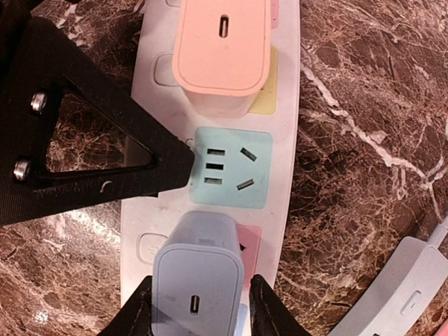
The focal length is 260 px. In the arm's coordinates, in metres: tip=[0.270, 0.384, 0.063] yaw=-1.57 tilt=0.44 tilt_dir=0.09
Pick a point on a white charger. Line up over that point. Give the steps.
White charger: pixel (198, 272)
Going straight down, the gripper lands at: (203, 287)
Gap right in the picture: about -0.001 m
Gap up in the picture: about 0.017 m
Picture right, in the arm's axes = (cos(yaw), sin(yaw)) = (cos(-1.57), sin(-1.57)) = (0.001, -1.000)
Picture up, in the arm's axes = (-sin(yaw), cos(yaw)) = (1.000, 0.001)
Move = gap right * picture right + gap up * picture up = -0.001 * (0.001, -1.000) + 0.017 * (1.000, 0.001) = (0.017, 0.001) m
Goal = tip + move = (0.270, 0.384) + (0.017, 0.001) = (0.287, 0.385) m
Length of the move = sqrt(0.017^2 + 0.001^2) = 0.017 m
Already lined up (within 0.02 m)? 0.017 < 0.02, so yes
